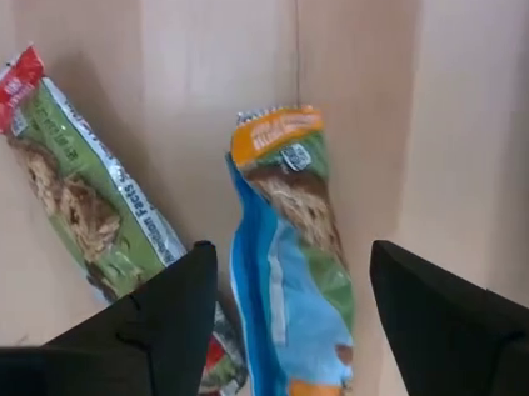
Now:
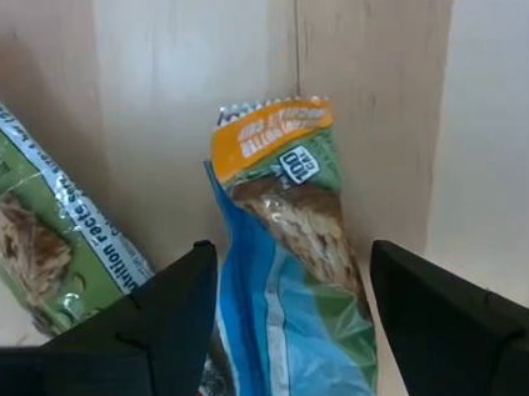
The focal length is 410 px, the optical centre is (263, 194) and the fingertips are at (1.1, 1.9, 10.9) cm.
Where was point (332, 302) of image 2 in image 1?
[319, 262]
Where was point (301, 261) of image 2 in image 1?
[296, 228]
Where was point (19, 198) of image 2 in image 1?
[83, 178]
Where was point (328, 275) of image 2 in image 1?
[316, 240]
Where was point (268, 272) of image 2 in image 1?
[270, 241]
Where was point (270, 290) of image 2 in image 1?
[272, 255]
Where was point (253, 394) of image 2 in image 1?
[257, 340]
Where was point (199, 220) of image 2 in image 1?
[220, 196]
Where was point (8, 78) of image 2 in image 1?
[75, 86]
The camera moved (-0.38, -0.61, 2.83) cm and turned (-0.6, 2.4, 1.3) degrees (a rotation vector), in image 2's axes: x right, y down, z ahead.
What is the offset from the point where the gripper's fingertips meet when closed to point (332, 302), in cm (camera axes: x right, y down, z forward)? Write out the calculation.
In image 1: (319, 262)
Lens distortion: small
Without the rotation = (319, 262) rotated by (0.6, -2.4, -1.3) degrees = (303, 256)
Disparity in y = 256 - 302 = -46 px
Pixels from centre = 256 - 194 = 62 px
Depth = (focal length × move down - pixels from centre × move ahead) / disparity = (410 × (-0.61) - 62 × 2.83) / (-46) = (-250.1 - 175.46) / (-46) = -425.56 / (-46) = 9.3 cm
Right of the camera = (x - centre x) × depth / focal length = (332 - 263) × 9.3 / 410 = 1.6 cm
Down from the camera = (y - centre y) × depth / focal length = (302 - 194) × 9.3 / 410 = 2.4 cm
Offset = (right, down, depth) - fingertips = (1.6, 2.4, 9.3) - (1.1, 1.9, 10.9) = (0.5, 0.5, -1.6) cm
Would closing now pinch that exact spot? yes
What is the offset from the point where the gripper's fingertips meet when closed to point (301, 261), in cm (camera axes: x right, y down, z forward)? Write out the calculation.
In image 1: (296, 228)
Lens distortion: small
Without the rotation = (296, 228) rotated by (0.6, -2.4, -1.3) degrees = (279, 223)
Disparity in y = 223 - 261 = -38 px
Pixels from centre = 223 - 194 = 29 px
Depth = (focal length × move down - pixels from centre × move ahead) / disparity = (410 × (-0.61) - 29 × 2.83) / (-38) = (-250.1 - 82.07) / (-38) = -332.17 / (-38) = 8.7 cm
Right of the camera = (x - centre x) × depth / focal length = (301 - 263) × 8.7 / 410 = 0.8 cm
Down from the camera = (y - centre y) × depth / focal length = (261 - 194) × 8.7 / 410 = 1.4 cm
Offset = (right, down, depth) - fingertips = (0.8, 1.4, 8.7) - (1.1, 1.9, 10.9) = (-0.3, -0.5, -2.2) cm
Would closing now pinch that exact spot? maybe
